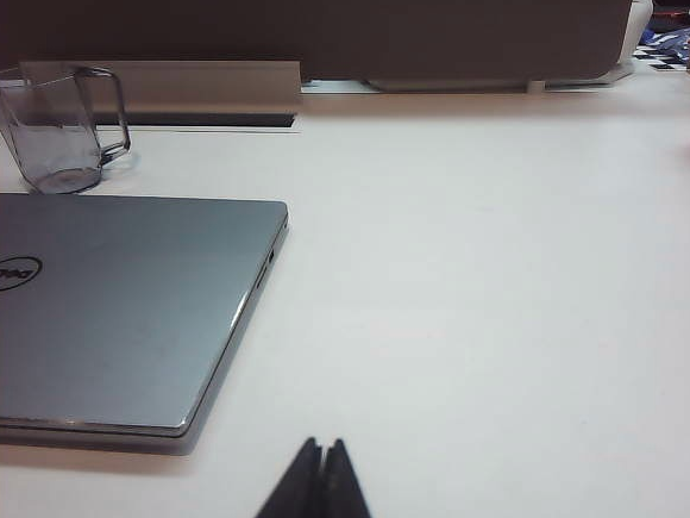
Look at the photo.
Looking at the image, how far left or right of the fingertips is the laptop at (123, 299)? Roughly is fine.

Left: 15 cm

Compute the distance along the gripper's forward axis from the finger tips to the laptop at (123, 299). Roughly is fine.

Roughly 20 cm

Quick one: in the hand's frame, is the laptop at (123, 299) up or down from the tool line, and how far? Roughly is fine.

Down: 12 cm

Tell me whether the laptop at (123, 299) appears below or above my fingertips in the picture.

Above

